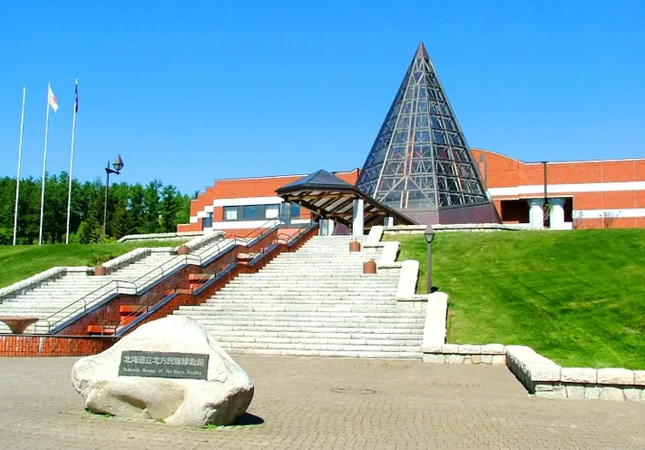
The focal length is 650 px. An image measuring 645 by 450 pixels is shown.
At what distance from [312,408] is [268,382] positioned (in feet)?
9.15

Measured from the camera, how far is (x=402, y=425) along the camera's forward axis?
25.6 feet

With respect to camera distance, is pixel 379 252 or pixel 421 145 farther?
pixel 421 145

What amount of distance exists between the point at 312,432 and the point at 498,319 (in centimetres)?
1050

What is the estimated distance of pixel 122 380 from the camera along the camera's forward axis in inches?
296

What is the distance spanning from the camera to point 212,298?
2124 centimetres

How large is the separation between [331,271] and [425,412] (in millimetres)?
14549

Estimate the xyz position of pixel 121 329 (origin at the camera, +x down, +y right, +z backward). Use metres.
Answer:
(2.80, -5.39, -17.34)

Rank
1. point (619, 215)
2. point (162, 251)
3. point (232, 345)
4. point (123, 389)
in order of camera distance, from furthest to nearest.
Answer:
1. point (619, 215)
2. point (162, 251)
3. point (232, 345)
4. point (123, 389)

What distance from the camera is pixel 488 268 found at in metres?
22.0

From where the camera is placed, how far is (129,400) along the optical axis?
7.55 meters

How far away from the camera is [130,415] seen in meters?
7.60

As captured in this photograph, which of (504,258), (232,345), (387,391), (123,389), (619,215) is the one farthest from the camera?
(619,215)

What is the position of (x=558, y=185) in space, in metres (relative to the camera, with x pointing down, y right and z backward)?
(-2.99, 17.86, -48.95)

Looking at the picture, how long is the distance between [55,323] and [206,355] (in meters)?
11.2

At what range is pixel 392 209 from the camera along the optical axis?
36.5 meters

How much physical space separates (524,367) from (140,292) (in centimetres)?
1199

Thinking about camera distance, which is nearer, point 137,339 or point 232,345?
point 137,339

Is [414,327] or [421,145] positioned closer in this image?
[414,327]

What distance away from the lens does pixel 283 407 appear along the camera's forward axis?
8934 mm

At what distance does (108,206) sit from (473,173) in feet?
149

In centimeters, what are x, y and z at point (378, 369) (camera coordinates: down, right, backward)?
(301, 117, -1349)

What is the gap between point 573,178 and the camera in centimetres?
4876
